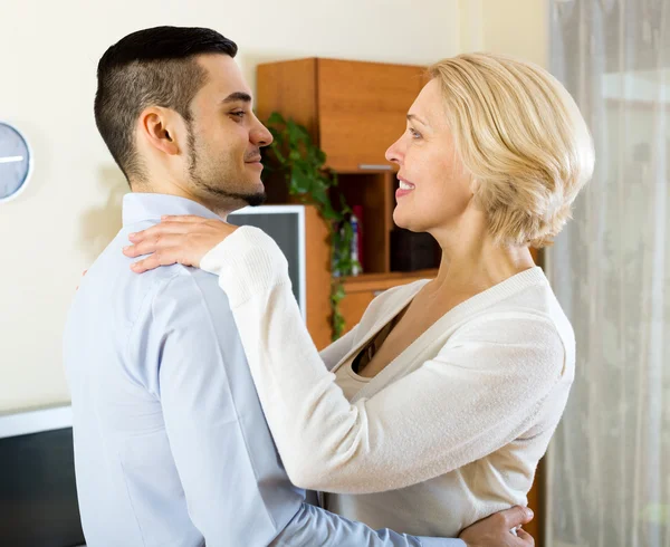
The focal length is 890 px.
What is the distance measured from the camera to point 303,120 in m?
3.84

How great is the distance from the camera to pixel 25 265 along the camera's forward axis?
3.25 metres

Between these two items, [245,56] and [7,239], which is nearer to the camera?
[7,239]

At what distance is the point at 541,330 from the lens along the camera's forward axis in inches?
58.5

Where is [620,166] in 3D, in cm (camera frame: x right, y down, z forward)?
(127, -47, 396)

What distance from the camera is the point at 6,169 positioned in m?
3.15

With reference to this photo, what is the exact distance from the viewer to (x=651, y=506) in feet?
12.9

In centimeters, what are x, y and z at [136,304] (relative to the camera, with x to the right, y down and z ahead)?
(-31, 5, 138)

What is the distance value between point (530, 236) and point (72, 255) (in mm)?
2168

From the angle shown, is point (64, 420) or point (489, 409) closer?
point (489, 409)

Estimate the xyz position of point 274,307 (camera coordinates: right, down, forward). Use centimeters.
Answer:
(-9, 5, 133)

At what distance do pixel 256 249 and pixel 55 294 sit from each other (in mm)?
2193

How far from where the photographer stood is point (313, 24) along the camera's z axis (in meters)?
4.14

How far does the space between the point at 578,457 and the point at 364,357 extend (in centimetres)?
268

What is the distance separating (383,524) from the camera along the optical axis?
164 cm

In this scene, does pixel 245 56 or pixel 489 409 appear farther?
pixel 245 56

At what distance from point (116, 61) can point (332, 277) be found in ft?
7.56

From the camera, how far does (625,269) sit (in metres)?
3.96

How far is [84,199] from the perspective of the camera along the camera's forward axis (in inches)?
134

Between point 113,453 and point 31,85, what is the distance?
2192mm

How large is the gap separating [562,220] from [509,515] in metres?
0.57

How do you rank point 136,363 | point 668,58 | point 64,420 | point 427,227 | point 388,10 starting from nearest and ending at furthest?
point 136,363, point 427,227, point 64,420, point 668,58, point 388,10

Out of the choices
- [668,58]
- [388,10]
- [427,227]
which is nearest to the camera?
[427,227]
